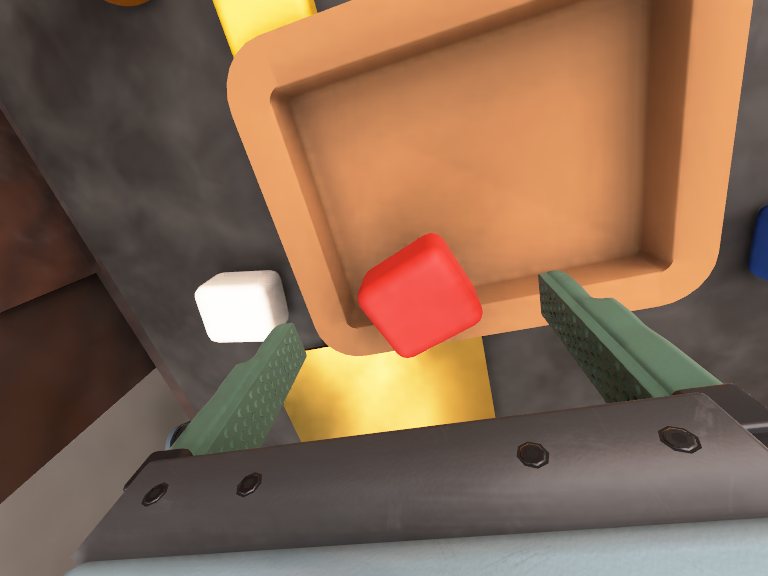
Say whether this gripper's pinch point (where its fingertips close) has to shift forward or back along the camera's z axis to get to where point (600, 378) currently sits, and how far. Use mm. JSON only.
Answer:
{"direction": "back", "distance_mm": 55}

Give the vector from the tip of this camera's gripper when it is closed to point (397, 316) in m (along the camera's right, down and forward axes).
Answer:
(-0.006, 0.001, 0.019)

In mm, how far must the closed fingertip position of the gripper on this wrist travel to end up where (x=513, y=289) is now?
96

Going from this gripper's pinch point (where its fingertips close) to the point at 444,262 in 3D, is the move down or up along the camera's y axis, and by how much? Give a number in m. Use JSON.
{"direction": "up", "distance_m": 0.026}

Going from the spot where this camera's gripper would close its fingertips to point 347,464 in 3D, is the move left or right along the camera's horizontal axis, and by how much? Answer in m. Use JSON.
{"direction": "left", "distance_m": 0.020}

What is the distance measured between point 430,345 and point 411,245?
5.5cm

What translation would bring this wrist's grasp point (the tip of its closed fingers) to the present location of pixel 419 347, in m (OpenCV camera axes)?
(0.006, 0.018, 0.026)

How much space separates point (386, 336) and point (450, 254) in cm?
5.5

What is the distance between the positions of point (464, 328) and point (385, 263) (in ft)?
0.182

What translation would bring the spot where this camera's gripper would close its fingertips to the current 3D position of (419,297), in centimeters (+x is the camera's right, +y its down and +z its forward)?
(0.5, -0.9, 1.3)

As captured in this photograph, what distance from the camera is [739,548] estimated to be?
36 millimetres

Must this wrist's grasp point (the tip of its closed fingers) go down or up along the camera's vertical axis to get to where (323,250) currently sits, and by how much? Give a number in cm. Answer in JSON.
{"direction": "up", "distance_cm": 3.7}

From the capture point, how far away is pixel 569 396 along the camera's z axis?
27.2 centimetres

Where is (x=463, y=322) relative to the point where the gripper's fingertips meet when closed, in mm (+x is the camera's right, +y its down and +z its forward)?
(28, 4, 17)

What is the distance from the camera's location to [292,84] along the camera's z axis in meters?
0.169

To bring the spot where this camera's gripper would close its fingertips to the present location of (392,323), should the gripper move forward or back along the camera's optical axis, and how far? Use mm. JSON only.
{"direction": "forward", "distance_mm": 21}

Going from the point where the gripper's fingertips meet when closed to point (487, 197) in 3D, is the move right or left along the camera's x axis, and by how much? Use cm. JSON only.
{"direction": "right", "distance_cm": 5.3}

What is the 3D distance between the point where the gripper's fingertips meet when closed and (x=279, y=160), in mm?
114

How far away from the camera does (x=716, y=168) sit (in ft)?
0.543

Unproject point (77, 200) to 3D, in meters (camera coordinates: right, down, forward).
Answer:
(-0.223, -0.064, 0.240)
